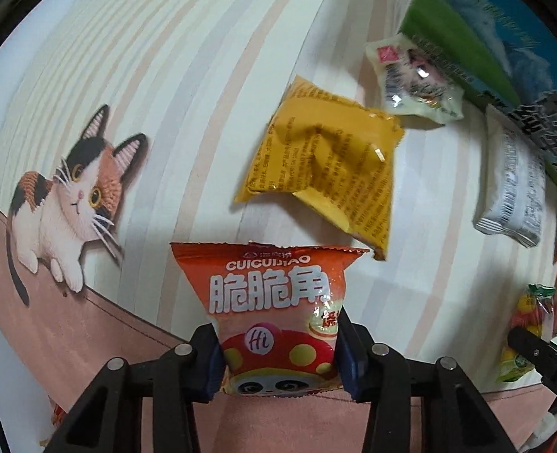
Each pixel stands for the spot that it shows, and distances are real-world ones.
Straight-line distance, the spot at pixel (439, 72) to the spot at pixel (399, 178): 85 mm.
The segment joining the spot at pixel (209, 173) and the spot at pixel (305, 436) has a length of 214 mm.
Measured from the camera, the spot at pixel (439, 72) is 107 mm away.
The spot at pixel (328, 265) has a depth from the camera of 90 mm.
